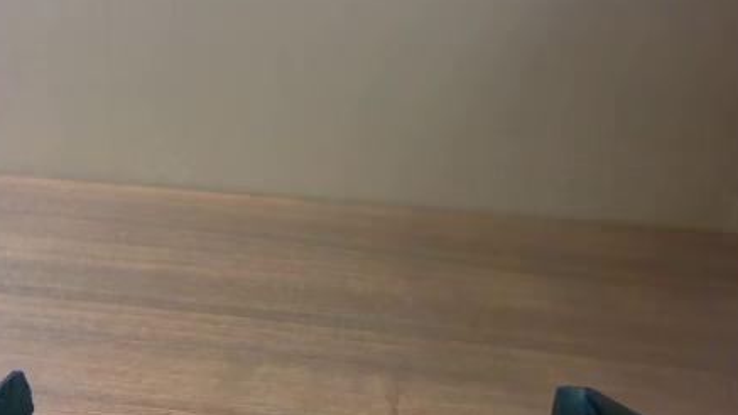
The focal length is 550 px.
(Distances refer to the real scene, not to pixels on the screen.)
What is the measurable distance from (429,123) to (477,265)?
0.168 metres

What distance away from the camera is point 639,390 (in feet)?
1.340

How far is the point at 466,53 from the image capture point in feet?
1.918

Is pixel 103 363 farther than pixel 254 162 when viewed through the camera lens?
No

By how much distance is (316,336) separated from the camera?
410mm

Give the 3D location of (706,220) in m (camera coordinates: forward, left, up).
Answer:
(0.696, -0.393, -0.015)

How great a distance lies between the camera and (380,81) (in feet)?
1.934

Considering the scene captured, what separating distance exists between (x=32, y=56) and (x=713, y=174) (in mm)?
765

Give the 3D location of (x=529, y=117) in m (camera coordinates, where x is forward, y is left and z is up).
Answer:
(0.621, -0.171, 0.098)

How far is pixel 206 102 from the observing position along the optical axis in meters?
0.581

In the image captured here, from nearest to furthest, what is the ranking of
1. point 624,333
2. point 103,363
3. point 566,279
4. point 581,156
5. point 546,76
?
point 103,363, point 624,333, point 566,279, point 546,76, point 581,156

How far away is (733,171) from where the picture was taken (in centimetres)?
67.1

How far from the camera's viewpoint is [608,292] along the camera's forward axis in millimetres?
531

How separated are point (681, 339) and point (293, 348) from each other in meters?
0.317

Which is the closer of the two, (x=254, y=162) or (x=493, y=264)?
(x=493, y=264)

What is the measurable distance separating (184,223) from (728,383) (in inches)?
18.65

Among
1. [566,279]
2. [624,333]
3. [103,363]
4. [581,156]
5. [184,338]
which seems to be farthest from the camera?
[581,156]

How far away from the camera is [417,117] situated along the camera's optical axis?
61.0cm

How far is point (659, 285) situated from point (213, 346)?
422mm

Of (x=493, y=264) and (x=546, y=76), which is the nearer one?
(x=493, y=264)

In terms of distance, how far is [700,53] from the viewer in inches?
23.84

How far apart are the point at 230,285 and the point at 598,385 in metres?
0.287

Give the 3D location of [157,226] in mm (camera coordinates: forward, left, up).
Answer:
(529, 213, -20)
